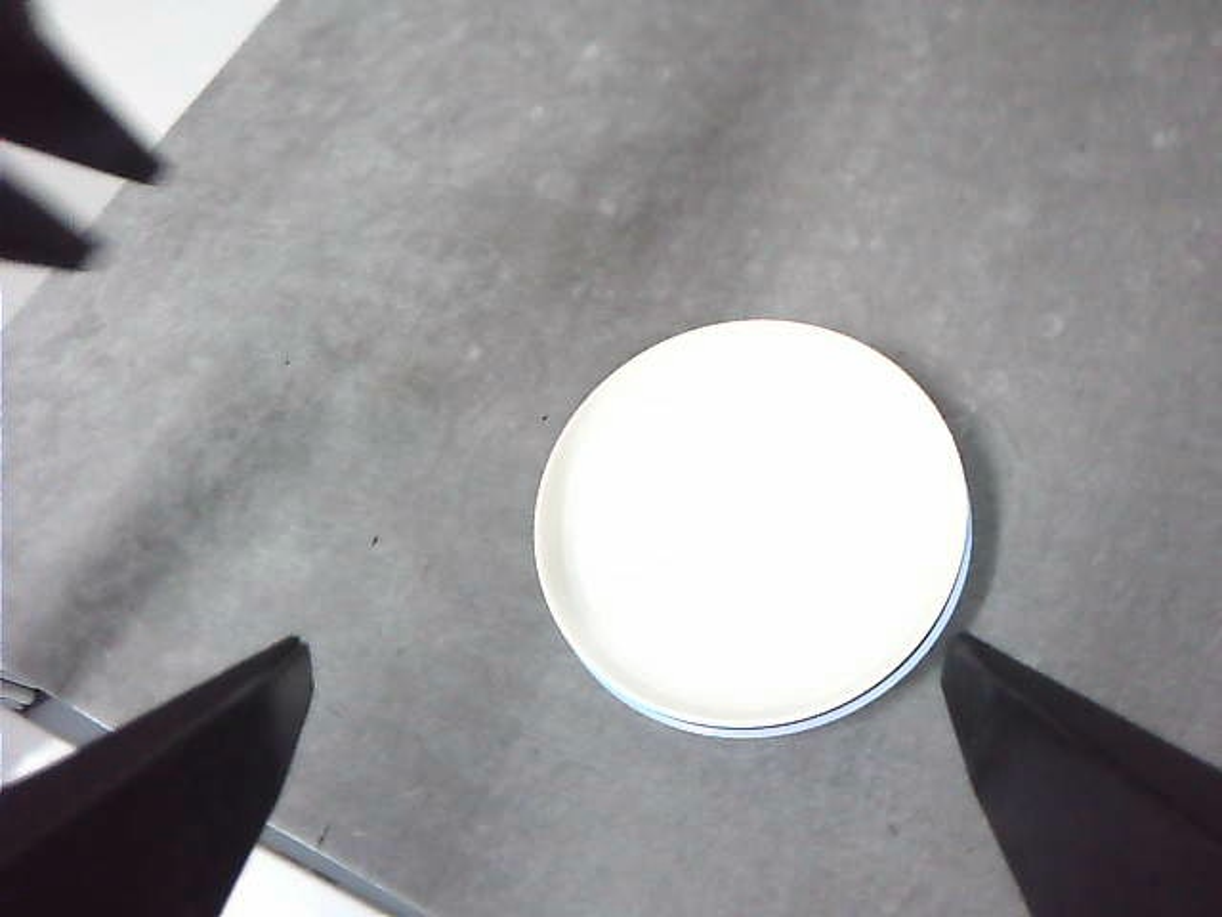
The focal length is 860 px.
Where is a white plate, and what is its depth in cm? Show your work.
Position in the image: (753, 516)
Edge pixels: (535, 527), (969, 527)
Apparent span = 969 - 535 = 434 px
Actual span ≈ 20.7 cm
Distance = focal length * actual span / apparent span = 860 * 20.7 / 434 = 41.0 cm
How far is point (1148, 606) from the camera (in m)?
0.360
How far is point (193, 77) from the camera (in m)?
0.825
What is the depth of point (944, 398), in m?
0.437
